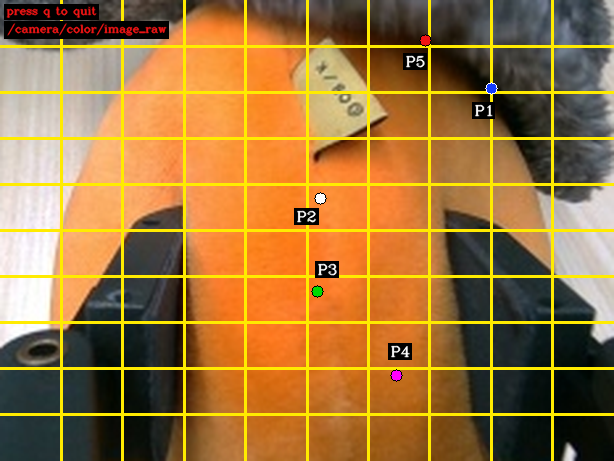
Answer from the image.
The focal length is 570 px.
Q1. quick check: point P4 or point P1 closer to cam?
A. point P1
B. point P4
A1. B.

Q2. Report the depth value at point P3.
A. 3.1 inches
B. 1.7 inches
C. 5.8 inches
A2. A.

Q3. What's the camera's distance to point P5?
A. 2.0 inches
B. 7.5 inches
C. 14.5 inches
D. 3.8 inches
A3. D.

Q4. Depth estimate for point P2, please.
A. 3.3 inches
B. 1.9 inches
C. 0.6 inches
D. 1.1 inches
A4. A.

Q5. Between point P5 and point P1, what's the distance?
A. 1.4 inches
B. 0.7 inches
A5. B.

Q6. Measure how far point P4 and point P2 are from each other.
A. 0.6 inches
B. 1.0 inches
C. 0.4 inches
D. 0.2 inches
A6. B.

